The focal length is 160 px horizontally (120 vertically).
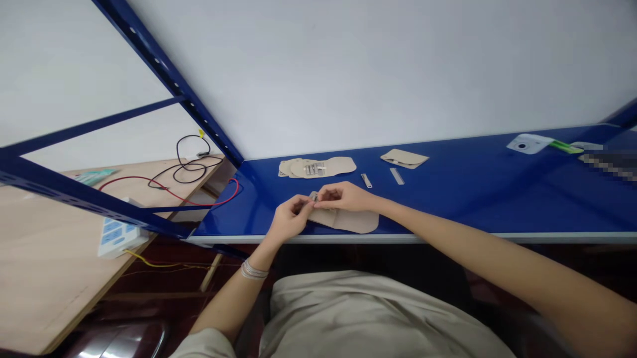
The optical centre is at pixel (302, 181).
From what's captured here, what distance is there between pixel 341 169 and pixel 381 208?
0.692 feet

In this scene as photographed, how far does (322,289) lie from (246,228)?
16.21 inches

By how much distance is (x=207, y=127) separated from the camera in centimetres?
50.1

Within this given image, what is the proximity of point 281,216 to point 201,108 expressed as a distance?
1.566 feet

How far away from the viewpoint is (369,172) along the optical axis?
43.4cm

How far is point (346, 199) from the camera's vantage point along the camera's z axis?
29.7cm

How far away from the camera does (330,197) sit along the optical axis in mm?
350

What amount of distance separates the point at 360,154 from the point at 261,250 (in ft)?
1.47

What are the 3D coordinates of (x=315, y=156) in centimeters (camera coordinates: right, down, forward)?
(4.6, -11.9, 56.1)

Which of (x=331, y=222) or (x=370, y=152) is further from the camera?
(x=370, y=152)

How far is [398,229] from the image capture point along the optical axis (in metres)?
0.30

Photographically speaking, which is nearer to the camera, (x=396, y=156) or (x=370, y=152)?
(x=396, y=156)

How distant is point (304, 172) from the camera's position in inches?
18.48

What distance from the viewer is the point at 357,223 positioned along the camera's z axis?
0.31 metres

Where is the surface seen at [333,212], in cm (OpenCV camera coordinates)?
(6.6, 9.0, 34.1)

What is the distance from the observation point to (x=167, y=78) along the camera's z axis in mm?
383

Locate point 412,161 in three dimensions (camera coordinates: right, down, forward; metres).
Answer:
(0.299, -0.073, 0.431)

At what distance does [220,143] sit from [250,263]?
50.7 cm

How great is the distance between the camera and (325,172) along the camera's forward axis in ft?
1.52

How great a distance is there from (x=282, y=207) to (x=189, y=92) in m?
0.48

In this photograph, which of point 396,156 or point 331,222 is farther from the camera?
point 396,156

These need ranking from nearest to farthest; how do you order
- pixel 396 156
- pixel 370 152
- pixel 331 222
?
pixel 331 222 < pixel 396 156 < pixel 370 152

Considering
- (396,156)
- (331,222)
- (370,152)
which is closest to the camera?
(331,222)
